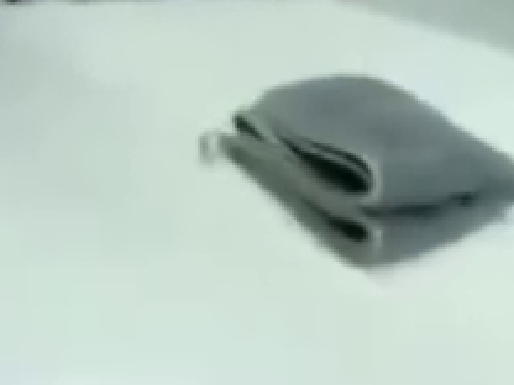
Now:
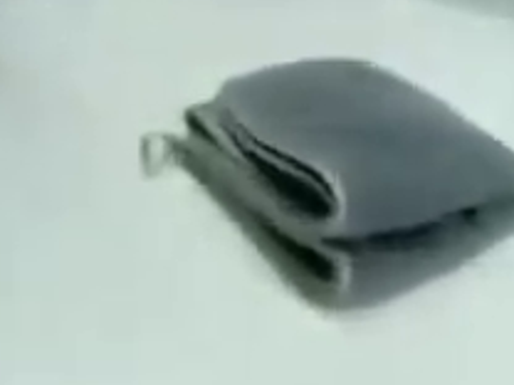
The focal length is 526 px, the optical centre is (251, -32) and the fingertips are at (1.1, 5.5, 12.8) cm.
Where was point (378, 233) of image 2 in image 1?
[401, 207]
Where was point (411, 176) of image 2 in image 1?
[423, 164]
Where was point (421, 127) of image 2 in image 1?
[429, 130]
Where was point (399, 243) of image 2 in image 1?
[416, 215]
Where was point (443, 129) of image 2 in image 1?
[445, 133]
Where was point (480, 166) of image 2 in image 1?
[472, 159]
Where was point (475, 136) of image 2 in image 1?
[469, 140]
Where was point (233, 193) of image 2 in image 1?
[278, 180]
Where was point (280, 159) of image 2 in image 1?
[321, 149]
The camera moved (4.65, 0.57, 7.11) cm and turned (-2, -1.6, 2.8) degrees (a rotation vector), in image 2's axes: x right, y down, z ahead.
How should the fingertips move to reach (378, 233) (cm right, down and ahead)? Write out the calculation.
Match in image 1: (401, 207)
Lens distortion: noticeable, but triangulation still works here
Without the rotation = (401, 207) rotated by (2, 1.6, -2.8) degrees = (426, 179)
Disparity in y = 179 - 233 = -54 px
Pixels from centre = 179 - (-32) = 211 px
Depth = (focal length * move down - pixels from centre * move ahead) / disparity = (526 * 0.57 - 211 * 7.11) / (-54) = (299.82 - 1500.21) / (-54) = -1200.39 / (-54) = 22.2 cm
Right of the camera: about 6.0 cm
Down from the camera: about 12.6 cm
Offset = (right, down, depth) - fingertips = (6.0, 12.6, 22.2) - (1.1, 5.5, 12.8) = (4.9, 7.1, 9.4) cm
Between the fingers? no
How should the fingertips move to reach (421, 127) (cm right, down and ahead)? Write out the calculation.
Match in image 1: (429, 130)
Lens distortion: too large to triangulate
Depth: about 29.0 cm
Right of the camera: about 10.0 cm
Down from the camera: about 9.4 cm
Offset = (right, down, depth) - fingertips = (10.0, 9.4, 29.0) - (1.1, 5.5, 12.8) = (8.9, 3.9, 16.2) cm
Between the fingers? no
